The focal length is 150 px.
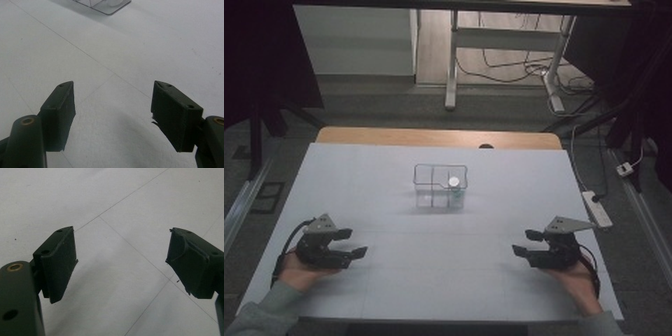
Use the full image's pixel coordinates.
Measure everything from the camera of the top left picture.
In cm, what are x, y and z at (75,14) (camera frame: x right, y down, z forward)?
(-6.3, -11.8, 25.3)

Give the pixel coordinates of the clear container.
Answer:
(106, 5)

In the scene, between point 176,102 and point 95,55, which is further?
point 95,55

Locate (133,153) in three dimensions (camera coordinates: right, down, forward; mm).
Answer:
(17, 57, 126)

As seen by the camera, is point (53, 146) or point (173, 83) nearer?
point (53, 146)

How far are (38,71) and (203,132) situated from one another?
17.8 centimetres

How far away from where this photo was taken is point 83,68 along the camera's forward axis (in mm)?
180

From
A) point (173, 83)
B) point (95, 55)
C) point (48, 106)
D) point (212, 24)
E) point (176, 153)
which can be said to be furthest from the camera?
point (212, 24)

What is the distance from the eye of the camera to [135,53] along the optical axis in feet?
0.624

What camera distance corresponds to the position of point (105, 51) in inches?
7.70

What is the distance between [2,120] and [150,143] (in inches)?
5.75

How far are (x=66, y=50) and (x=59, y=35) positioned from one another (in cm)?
3.7

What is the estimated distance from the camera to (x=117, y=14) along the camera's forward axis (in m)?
0.242

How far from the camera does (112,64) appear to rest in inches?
7.18

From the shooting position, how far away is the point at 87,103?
6.05 inches

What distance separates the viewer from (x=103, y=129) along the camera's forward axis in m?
0.138

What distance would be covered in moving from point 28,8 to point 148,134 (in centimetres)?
31.1

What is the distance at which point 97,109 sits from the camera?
15.0 cm
